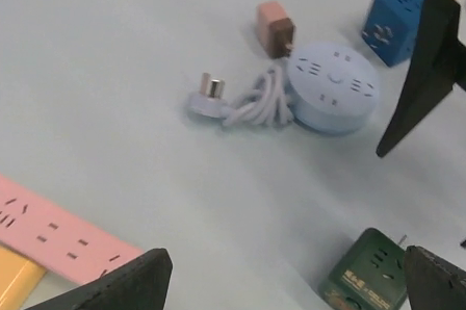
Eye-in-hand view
Distance check: which is farther from the gripper's fingertips, the dark green cube seen at (365, 285) or the yellow plug?
A) the dark green cube
B) the yellow plug
B)
So to get the yellow plug to the blue socket cube seen at (393, 17), are we moving it closer to the camera or farther from the camera?
A) farther
B) closer
A)
Judging by the photo, are the gripper fingertips left of the blue socket cube seen at (393, 17) or right of it?
A) left
B) right
A)
For moving the yellow plug to the blue socket cube seen at (393, 17), state the direction in the image: up or down.
A) up
B) down
A)
